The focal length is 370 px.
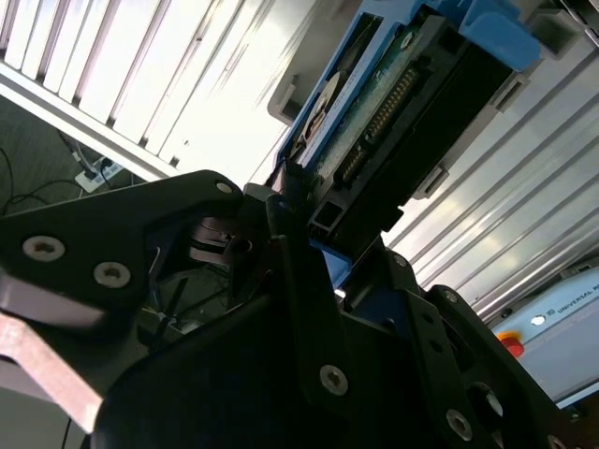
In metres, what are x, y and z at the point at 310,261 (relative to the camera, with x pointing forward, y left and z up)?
(0.097, -0.003, -0.010)

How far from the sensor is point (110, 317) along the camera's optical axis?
66mm

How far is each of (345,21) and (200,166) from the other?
220 mm

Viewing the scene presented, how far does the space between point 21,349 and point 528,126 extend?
1.499ft

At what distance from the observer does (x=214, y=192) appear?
109 millimetres

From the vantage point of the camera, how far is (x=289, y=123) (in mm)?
393

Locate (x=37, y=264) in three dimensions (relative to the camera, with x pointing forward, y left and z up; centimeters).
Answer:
(6.5, 4.6, -0.8)

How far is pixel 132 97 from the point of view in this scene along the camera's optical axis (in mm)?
396

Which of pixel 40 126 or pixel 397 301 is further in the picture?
pixel 40 126

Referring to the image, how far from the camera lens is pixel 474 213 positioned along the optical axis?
1.474 ft

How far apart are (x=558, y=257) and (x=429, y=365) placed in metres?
0.498

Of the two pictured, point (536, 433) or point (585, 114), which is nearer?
point (536, 433)

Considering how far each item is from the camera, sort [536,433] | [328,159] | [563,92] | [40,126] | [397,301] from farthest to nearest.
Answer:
[40,126], [563,92], [328,159], [397,301], [536,433]

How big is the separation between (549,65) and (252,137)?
1.014ft

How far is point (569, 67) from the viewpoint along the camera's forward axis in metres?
0.360

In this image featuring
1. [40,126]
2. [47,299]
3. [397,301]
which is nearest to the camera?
[47,299]

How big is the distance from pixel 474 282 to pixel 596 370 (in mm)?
239

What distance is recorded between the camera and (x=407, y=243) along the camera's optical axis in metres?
0.478

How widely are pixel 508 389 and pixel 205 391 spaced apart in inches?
3.19

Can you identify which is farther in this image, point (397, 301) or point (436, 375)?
point (397, 301)

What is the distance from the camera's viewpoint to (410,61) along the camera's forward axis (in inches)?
3.90

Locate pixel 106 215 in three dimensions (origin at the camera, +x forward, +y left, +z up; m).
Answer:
(0.083, 0.043, 0.001)

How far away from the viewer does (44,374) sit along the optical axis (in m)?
0.065
